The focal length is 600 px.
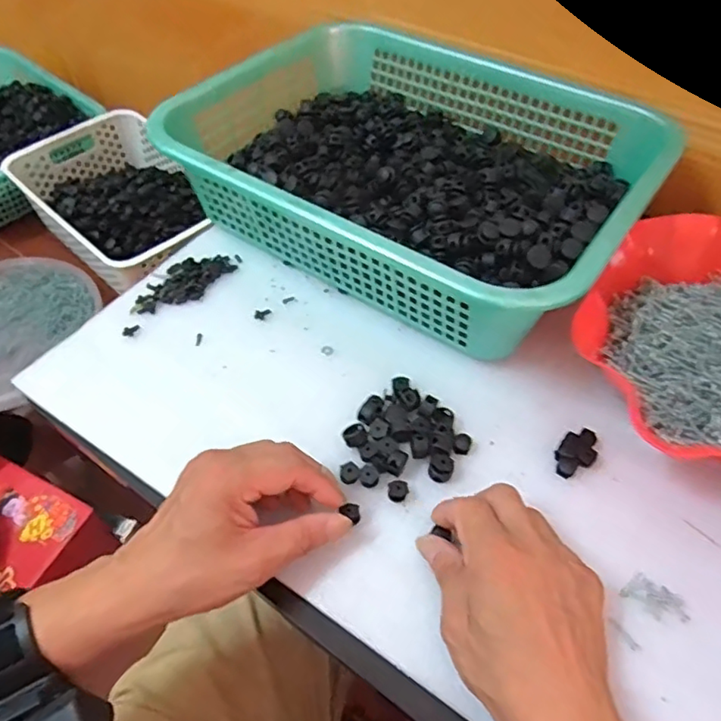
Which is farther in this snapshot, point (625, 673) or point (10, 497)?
point (10, 497)

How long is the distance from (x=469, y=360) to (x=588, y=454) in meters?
0.11

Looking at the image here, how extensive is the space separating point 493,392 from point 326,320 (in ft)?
0.50

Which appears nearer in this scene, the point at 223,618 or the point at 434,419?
the point at 434,419

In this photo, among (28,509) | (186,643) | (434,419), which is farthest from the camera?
(28,509)

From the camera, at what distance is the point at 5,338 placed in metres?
0.78

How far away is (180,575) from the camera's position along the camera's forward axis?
0.32 m

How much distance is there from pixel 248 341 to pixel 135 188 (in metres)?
0.50

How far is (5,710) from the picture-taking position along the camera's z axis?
1.003 feet

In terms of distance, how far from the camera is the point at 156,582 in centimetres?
32.2

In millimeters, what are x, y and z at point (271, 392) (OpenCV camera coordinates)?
(-69, 25, 459)

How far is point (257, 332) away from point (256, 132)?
0.781 ft

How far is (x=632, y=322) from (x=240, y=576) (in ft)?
1.06

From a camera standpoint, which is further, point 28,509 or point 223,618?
point 28,509

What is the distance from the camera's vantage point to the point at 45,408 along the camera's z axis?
0.46m

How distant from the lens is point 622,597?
1.181 feet

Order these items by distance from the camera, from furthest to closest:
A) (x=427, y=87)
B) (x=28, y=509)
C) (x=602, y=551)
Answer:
1. (x=28, y=509)
2. (x=427, y=87)
3. (x=602, y=551)

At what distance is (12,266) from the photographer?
2.719 ft

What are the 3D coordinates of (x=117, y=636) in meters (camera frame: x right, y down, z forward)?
(-0.131, 0.149, 0.323)

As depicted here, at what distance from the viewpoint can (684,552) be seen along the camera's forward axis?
0.38 metres

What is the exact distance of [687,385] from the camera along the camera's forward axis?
405mm

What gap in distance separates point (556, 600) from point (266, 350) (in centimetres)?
28.4

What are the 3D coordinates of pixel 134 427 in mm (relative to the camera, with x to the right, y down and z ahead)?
(-171, 51, 452)
